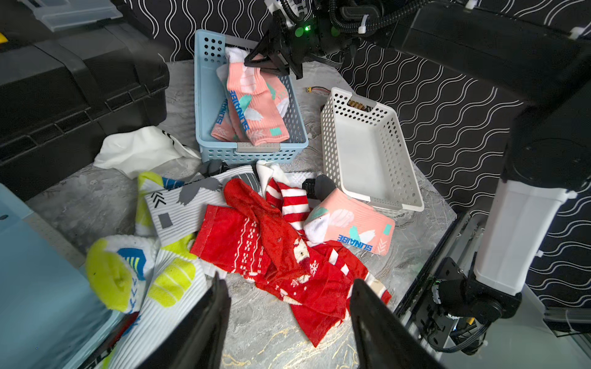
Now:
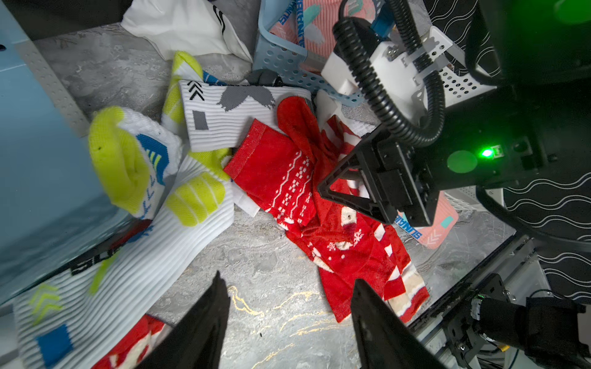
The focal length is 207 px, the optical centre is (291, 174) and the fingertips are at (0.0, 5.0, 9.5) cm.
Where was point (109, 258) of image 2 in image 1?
[109, 354]
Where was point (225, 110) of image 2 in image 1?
[184, 205]
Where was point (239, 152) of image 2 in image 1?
[200, 234]
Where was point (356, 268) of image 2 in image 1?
[318, 294]
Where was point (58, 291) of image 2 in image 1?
out of view
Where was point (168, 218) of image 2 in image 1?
[152, 305]
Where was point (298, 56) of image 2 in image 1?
[232, 148]
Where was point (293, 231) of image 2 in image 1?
[259, 281]
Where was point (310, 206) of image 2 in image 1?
[264, 257]
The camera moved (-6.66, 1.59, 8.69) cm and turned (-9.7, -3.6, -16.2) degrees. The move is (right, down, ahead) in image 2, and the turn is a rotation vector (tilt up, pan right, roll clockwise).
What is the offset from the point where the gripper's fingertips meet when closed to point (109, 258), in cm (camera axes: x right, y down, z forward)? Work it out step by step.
In image 1: (109, 354)
Lens distortion: small, but non-square pixels can throw off triangulation
Depth ~ 18.7 cm
Right of the camera ~ -16.4 cm
Down from the camera ~ 7.1 cm
Offset = (right, down, depth) - fingertips = (-16.4, 7.1, 18.7) - (0.0, 5.0, 9.5) = (-16.4, 2.1, 9.2) cm
Between the fingers? no
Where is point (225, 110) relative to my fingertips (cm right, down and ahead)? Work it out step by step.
In image 1: (184, 205)
Lens distortion: small, but non-square pixels can throw off triangulation
Depth ~ 24.4 cm
Right of the camera ~ -7.7 cm
Down from the camera ~ -7.1 cm
Offset = (right, down, depth) - fingertips = (-7.7, -7.1, 24.4) - (0.0, 5.0, 9.5) = (-7.7, -12.1, 14.9) cm
Between the fingers? no
